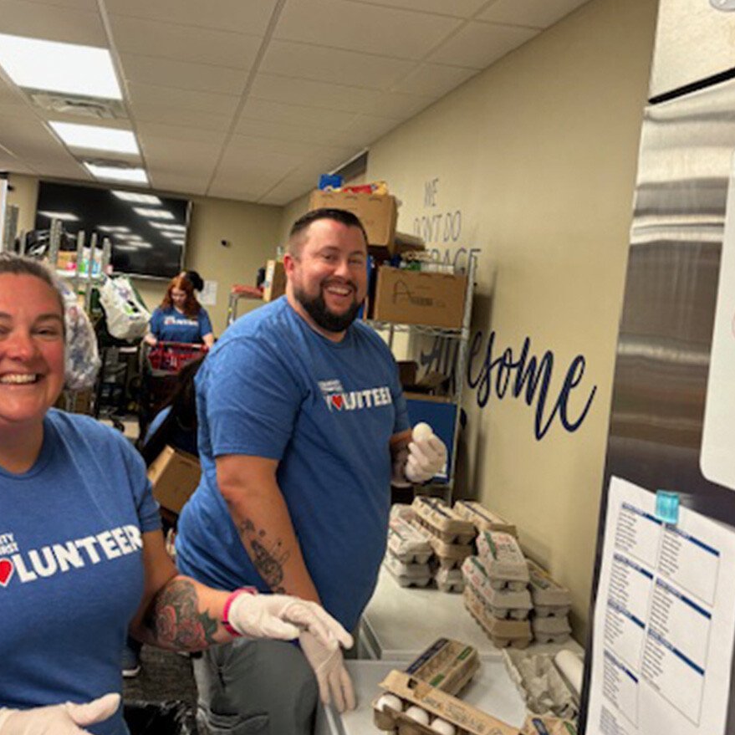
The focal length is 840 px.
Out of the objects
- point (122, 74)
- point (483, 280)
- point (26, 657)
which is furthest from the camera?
point (122, 74)

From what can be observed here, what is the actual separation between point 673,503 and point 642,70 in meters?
2.25

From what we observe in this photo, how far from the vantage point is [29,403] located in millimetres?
1271

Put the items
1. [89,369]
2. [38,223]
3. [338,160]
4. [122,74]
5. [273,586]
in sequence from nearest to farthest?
[273,586]
[89,369]
[122,74]
[338,160]
[38,223]

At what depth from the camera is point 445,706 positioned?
1525 mm

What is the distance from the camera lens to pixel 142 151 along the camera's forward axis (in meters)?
7.60

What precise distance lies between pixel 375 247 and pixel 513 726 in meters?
2.37

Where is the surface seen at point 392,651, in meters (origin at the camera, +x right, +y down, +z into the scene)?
(0.06, 0.72, 2.11)

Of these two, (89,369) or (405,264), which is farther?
(405,264)

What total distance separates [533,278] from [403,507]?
1013 millimetres

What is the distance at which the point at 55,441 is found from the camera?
139 cm

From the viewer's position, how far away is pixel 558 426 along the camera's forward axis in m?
2.89

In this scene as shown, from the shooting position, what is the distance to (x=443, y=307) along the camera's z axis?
3570 mm

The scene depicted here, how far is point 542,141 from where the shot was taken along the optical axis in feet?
10.7

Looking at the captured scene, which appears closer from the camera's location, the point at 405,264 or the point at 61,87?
the point at 405,264

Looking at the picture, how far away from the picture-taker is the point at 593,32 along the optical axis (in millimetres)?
2957

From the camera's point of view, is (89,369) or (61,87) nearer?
(89,369)

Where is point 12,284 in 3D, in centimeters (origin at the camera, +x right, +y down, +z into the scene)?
(-56, -13, 132)

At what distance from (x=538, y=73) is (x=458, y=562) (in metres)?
1.97

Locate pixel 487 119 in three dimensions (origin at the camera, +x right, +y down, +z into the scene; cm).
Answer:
(56, -114, 390)

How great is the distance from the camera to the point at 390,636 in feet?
7.35

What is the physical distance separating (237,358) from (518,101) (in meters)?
2.25

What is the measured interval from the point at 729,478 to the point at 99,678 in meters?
1.06
